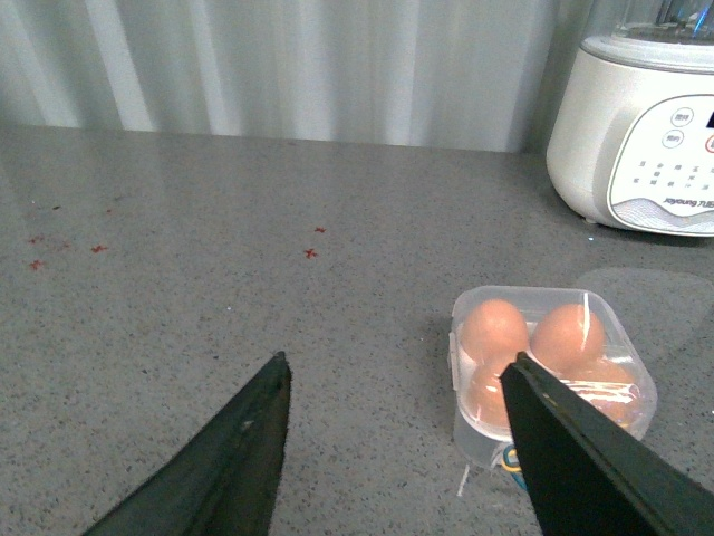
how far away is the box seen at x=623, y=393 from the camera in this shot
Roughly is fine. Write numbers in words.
twenty-two centimetres
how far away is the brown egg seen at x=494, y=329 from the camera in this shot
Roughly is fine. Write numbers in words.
twenty-six centimetres
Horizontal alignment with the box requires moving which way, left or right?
right
